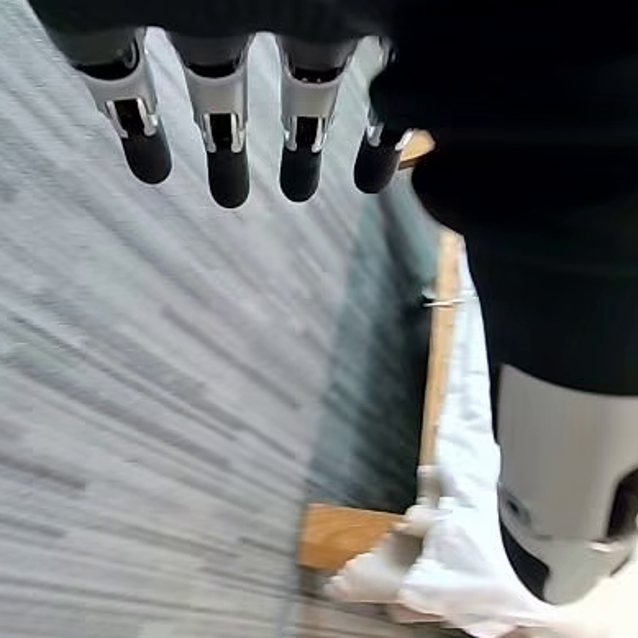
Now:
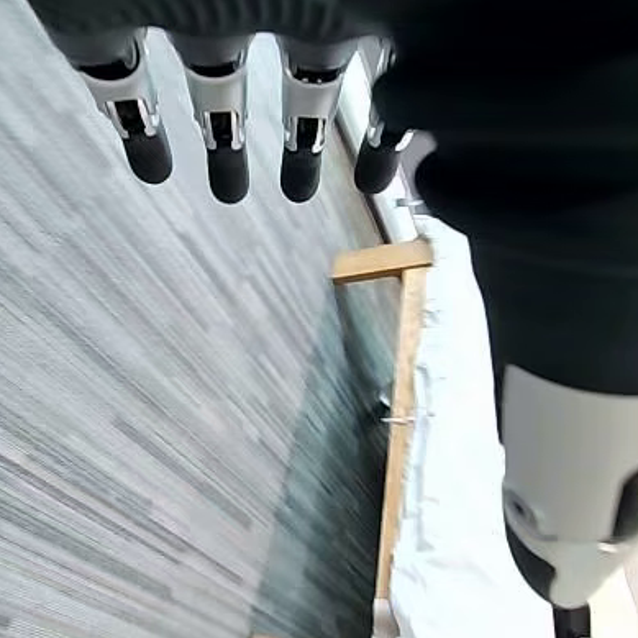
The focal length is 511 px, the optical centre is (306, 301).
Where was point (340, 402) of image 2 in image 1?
[383, 296]
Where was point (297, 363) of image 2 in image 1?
[338, 257]
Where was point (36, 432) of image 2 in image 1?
[91, 319]
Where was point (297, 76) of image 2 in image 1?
on the gripper
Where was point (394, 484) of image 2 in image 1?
[438, 362]
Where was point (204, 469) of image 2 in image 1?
[251, 358]
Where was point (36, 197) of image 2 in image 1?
[62, 89]
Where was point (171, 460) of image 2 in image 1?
[219, 348]
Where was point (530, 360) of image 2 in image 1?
on the gripper
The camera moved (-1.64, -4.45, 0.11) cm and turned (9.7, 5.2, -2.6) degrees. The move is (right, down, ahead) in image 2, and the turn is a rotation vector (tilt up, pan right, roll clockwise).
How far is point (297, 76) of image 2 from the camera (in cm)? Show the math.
Same point in image 1: it moves with the camera, so can't triangulate
Depth ≈ 14.7 cm
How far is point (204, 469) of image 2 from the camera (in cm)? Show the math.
Same point in image 1: (251, 358)
Lens distortion: small
Without the rotation = (251, 358) rotated by (-9.7, -5.2, 2.6) degrees = (196, 446)
Parallax in y = 446 - 469 = -23 px
Pixels from centre = 446 - 301 = 145 px
Depth = (focal length · move down - pixels from centre · move ahead) / parallax = (511 · (-4.45) - 145 · 0.11) / (-23) = (-2273.95 - 15.95) / (-23) = -2289.9 / (-23) = 99.6 cm
